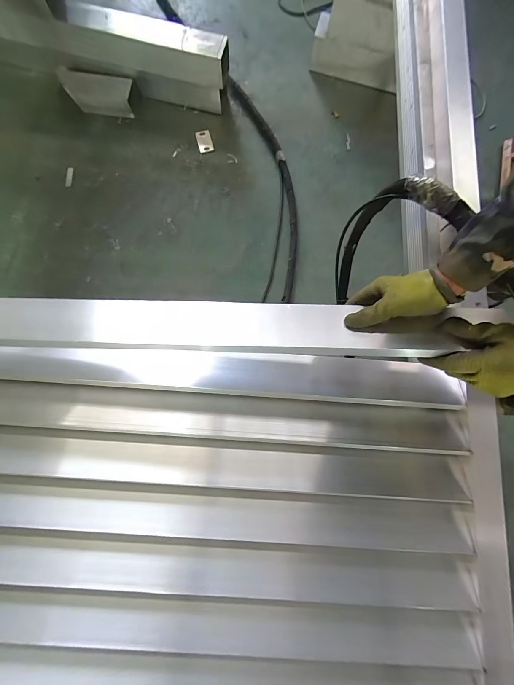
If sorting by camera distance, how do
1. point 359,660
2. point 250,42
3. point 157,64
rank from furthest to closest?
point 250,42 → point 157,64 → point 359,660

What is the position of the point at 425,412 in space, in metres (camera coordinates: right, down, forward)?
(0.308, 0.128, 0.531)

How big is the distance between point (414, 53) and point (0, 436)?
1.24 meters

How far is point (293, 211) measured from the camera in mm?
1063

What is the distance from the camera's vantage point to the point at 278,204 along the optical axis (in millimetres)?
1083

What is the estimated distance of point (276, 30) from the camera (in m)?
1.27

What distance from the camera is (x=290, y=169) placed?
1.11m

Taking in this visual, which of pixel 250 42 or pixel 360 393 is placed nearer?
pixel 360 393

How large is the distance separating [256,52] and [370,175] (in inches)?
28.64

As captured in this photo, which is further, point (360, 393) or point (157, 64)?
point (157, 64)

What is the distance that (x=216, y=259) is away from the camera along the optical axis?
41.32 inches

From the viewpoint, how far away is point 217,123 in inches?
44.47

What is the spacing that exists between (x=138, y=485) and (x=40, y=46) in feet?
4.84

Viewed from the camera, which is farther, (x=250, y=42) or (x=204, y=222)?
(x=250, y=42)

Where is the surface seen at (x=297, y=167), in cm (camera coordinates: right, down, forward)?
(15.6, -66.7, 111.4)

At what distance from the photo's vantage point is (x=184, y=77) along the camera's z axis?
3.368ft

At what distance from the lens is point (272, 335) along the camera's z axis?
425mm

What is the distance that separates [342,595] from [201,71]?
4.791ft

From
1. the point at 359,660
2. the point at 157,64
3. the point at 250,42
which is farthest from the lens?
the point at 250,42

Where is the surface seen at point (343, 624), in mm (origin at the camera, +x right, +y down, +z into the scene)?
(135, 440, 454)

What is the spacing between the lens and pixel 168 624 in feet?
1.44

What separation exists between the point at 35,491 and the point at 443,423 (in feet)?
2.30

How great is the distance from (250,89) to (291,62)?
0.847 ft
